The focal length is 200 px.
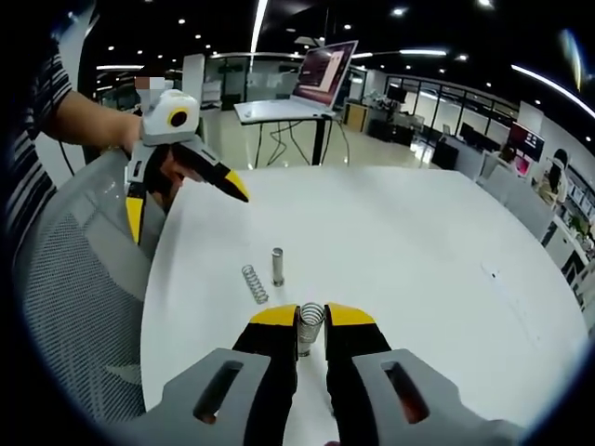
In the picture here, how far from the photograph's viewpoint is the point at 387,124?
4.246 metres

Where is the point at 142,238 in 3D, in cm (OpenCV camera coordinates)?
(-27.4, 3.0, 24.9)

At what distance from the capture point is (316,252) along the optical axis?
0.954ft

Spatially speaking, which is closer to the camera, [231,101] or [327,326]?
[327,326]

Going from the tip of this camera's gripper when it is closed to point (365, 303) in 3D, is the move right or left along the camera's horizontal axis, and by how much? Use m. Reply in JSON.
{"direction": "right", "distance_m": 0.073}

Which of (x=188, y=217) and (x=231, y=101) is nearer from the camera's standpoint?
(x=188, y=217)

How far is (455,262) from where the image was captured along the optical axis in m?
0.289

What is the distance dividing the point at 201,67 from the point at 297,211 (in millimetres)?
5810

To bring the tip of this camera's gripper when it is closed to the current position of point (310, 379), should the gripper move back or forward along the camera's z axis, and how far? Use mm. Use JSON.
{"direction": "forward", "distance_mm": 21}

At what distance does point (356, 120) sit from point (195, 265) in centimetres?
528.1

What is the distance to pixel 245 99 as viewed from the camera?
14.999 ft

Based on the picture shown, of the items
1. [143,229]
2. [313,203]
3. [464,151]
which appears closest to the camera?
[143,229]

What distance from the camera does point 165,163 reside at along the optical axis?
229 mm

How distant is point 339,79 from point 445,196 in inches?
19.02

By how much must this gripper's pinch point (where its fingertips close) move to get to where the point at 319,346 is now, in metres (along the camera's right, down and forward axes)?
(0.011, 0.071, 0.052)

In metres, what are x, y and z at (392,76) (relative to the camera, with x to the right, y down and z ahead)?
(2.708, -4.426, 4.418)

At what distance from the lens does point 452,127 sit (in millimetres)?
3552

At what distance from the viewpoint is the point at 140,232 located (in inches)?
5.65

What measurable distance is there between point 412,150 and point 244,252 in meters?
5.228

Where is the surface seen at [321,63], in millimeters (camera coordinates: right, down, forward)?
(56, -533, 512)

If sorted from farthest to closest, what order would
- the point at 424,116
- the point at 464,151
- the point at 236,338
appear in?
the point at 424,116 → the point at 464,151 → the point at 236,338

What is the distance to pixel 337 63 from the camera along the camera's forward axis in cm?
43.5

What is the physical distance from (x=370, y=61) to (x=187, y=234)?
6670mm

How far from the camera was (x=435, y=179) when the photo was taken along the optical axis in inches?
24.63

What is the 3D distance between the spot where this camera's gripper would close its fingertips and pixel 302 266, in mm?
142

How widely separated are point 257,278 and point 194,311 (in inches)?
3.59

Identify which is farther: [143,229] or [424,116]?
[424,116]
